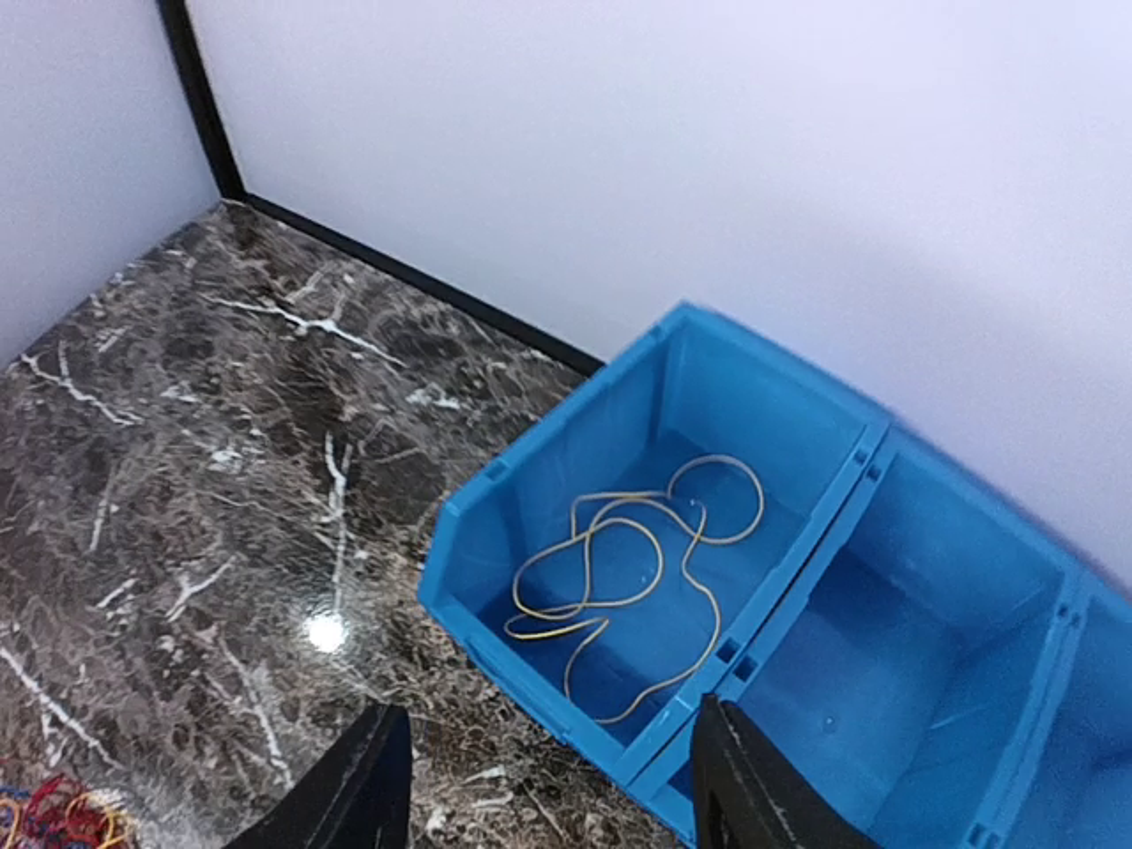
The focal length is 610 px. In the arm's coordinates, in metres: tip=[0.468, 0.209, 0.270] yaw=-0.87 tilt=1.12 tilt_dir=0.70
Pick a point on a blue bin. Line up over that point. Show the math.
Blue bin: at (701, 388)
Spot straight below the gripper: (548, 806)
Offset right in the image ≈ 0.102 m
Offset up in the image ≈ 0.251 m
Image right, in the arm's axes = (cos(yaw), sin(yaw)) = (cos(-0.87), sin(-0.87)) = (0.645, -0.764)
Image up, in the arm's axes = (-sin(yaw), cos(yaw)) = (0.764, 0.645)
Move = offset right × image right + offset up × image up = 0.102 × (0.645, -0.764) + 0.251 × (0.764, 0.645) = (0.258, 0.084) m
Target = tip + move = (0.468, 0.209) + (0.258, 0.084) = (0.726, 0.293) m
Distance to move = √(0.258² + 0.084²) = 0.271 m
Lined up already (within 0.02 m)? 0.271 ≥ 0.02, so no
